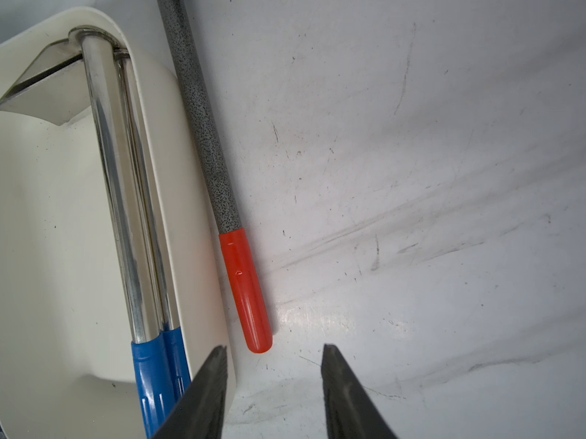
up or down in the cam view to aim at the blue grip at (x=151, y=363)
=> down
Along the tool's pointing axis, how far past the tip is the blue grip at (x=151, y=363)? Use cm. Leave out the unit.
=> 7.1
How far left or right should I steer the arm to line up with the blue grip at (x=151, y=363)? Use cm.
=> left 10.6
